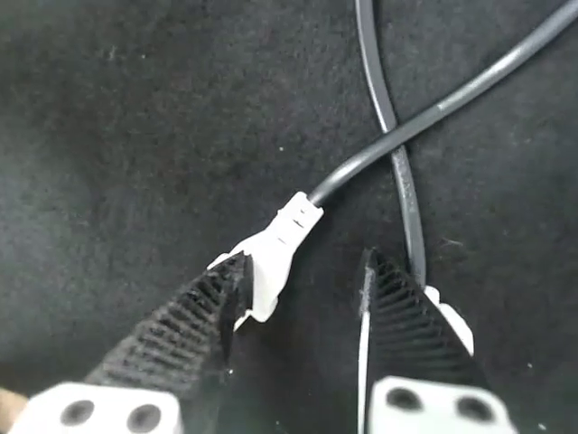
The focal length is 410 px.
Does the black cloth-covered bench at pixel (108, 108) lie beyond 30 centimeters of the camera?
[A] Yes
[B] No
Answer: [B] No
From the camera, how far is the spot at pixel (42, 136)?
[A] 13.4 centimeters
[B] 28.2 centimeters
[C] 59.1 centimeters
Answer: [A] 13.4 centimeters
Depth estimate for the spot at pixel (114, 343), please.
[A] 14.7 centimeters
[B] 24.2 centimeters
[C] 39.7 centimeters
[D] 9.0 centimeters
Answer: [A] 14.7 centimeters
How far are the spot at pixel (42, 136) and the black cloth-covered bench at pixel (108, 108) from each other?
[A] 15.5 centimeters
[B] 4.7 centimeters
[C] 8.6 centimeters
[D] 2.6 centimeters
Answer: [D] 2.6 centimeters
